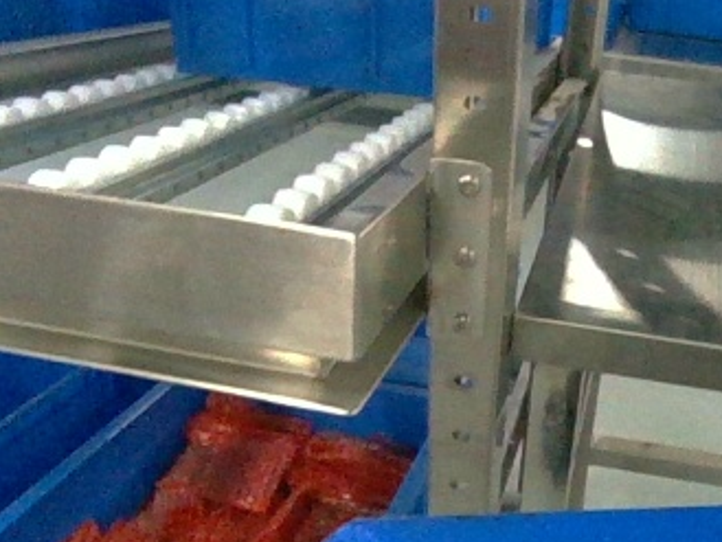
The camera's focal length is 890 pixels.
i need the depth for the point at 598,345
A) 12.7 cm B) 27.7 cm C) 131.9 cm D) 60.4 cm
D) 60.4 cm
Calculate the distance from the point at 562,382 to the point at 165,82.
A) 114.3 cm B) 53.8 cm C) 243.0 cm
B) 53.8 cm
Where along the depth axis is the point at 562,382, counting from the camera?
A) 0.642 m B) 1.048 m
A) 0.642 m
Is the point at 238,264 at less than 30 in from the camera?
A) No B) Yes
B) Yes
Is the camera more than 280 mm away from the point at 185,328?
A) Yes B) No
A) Yes
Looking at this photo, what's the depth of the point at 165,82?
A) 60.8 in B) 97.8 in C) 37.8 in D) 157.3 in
C) 37.8 in
